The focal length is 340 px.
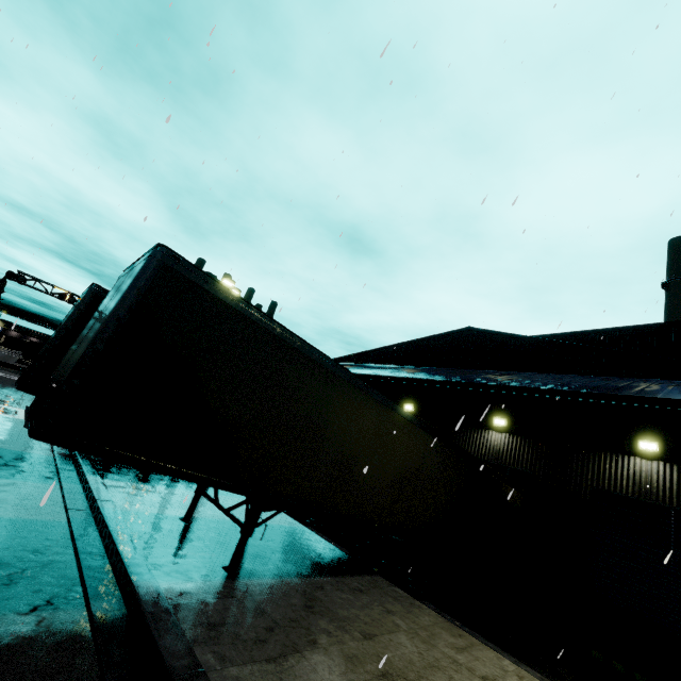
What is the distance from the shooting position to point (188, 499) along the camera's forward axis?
894cm

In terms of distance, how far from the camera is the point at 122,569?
15.7 feet

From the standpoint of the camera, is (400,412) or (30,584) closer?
(30,584)

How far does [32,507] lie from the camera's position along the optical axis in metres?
6.38

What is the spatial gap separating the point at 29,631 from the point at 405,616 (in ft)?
17.8

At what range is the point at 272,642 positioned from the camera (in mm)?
4199

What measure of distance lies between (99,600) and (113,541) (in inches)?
52.4

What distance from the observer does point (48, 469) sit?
8.66 meters

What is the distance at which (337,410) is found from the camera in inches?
278

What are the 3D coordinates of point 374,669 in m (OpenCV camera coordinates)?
(0.42, 4.14, 4.29)

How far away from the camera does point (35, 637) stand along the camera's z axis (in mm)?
3516

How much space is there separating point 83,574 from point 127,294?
392 cm

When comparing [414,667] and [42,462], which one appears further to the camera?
[42,462]

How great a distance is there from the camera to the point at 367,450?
7.64m

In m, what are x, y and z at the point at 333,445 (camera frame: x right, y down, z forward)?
(-0.14, 2.14, 6.96)

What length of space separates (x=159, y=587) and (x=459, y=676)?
14.1 feet

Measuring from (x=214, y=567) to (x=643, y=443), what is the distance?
14.1m

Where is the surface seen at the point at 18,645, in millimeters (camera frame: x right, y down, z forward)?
(-3183, 3015, 3367)

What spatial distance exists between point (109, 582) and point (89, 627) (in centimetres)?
88

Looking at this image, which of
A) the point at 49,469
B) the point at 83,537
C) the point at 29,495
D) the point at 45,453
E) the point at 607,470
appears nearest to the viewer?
the point at 83,537

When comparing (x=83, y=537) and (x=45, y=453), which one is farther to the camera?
(x=45, y=453)

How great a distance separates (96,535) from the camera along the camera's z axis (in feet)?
19.3

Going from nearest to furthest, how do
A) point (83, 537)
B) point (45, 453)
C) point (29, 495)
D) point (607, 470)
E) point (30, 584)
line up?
point (30, 584) < point (83, 537) < point (29, 495) < point (45, 453) < point (607, 470)
